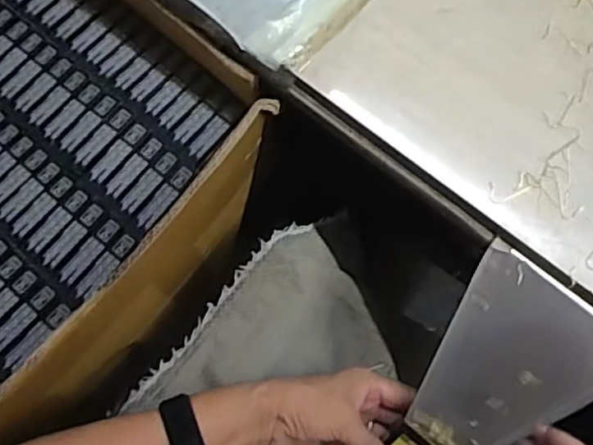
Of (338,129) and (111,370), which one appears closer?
(338,129)

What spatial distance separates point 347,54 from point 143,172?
0.650 ft

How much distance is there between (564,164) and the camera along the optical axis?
1.354 feet

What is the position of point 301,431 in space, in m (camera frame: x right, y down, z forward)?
(0.004, 0.150, 0.454)

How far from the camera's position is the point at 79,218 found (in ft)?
1.683

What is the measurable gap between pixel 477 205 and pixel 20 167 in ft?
1.238

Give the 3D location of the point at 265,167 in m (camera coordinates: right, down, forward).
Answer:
(-0.029, -0.055, 0.600)

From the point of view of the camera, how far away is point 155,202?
20.02 inches

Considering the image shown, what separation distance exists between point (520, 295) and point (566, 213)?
2.49 inches

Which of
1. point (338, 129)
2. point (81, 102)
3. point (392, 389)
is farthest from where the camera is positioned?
point (81, 102)

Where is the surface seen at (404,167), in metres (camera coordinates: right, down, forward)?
(0.077, -0.040, 0.432)

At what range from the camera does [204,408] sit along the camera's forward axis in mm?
452

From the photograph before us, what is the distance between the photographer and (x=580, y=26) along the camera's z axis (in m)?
0.441

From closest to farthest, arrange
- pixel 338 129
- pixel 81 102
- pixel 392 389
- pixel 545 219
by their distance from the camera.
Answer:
pixel 545 219
pixel 338 129
pixel 392 389
pixel 81 102

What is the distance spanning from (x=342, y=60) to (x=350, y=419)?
265 millimetres

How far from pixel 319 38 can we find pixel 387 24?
0.170 ft

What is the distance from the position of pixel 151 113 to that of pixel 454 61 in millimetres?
259

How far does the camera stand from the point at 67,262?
0.504 meters

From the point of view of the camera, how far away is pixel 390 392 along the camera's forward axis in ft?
1.614

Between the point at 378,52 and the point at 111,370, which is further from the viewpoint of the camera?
the point at 111,370

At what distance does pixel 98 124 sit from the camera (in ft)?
1.757

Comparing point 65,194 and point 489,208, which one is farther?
point 65,194

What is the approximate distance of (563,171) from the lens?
411 millimetres
